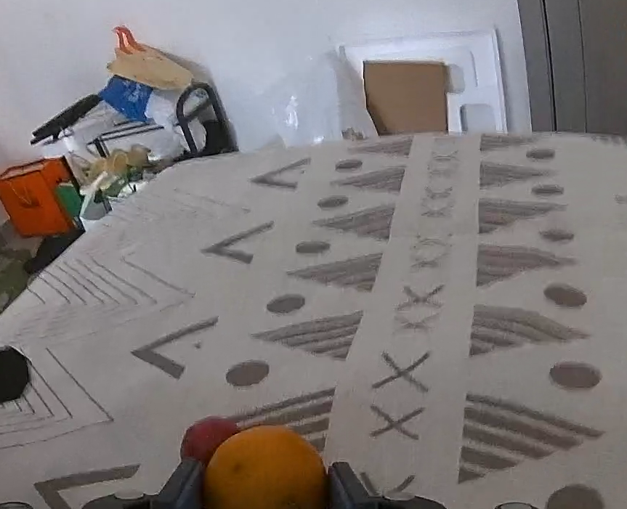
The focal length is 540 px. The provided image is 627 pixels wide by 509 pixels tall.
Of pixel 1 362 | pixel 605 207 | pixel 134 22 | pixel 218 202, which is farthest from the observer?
pixel 134 22

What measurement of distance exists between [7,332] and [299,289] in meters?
0.19

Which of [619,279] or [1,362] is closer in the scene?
[1,362]

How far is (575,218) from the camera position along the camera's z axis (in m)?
0.26

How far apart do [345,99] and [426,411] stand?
139.2cm

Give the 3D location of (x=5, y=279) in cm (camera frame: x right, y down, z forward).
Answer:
(-132.8, 6.7, 208.8)

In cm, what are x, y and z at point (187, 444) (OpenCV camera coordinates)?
(-4.3, 6.5, 17.6)

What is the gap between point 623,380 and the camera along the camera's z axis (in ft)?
0.55

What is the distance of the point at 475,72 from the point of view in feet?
4.71

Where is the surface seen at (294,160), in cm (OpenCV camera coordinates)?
(-1.3, -6.9, 39.6)

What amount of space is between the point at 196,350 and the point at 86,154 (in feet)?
5.91

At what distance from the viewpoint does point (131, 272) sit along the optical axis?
1.064ft

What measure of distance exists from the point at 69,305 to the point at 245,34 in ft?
4.95

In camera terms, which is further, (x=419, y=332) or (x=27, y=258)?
(x=27, y=258)

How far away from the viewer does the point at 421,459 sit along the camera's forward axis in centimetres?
16.7

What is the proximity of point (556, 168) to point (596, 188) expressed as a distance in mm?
33

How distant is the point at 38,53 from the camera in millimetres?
1895

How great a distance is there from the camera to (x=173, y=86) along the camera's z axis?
1646 millimetres

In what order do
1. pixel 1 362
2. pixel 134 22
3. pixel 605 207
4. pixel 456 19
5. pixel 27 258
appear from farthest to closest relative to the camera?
pixel 27 258 → pixel 134 22 → pixel 456 19 → pixel 605 207 → pixel 1 362

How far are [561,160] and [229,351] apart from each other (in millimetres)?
228

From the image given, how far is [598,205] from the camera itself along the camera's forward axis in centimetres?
25.9

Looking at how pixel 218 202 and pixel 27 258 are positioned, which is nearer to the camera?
pixel 218 202

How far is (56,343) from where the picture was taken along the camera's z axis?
280 millimetres
